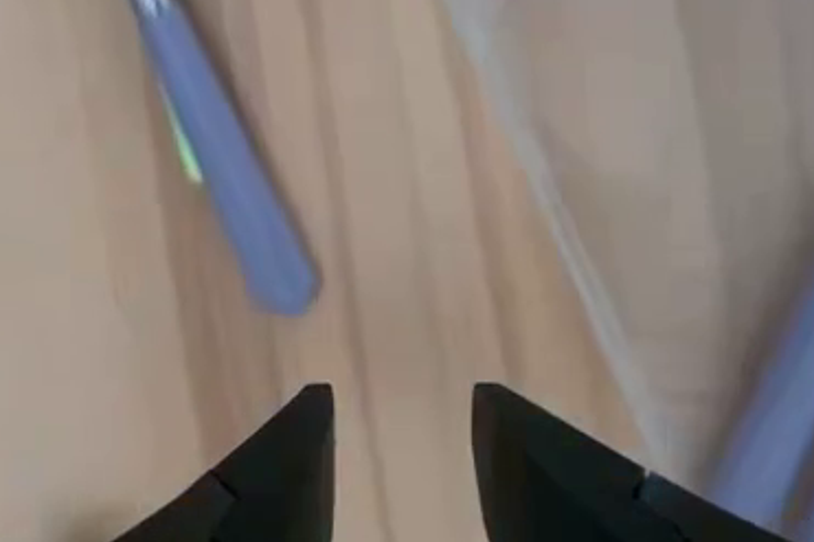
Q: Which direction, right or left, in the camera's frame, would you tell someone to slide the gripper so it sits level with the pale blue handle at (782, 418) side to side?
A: right
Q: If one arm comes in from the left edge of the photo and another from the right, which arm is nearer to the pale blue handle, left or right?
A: right
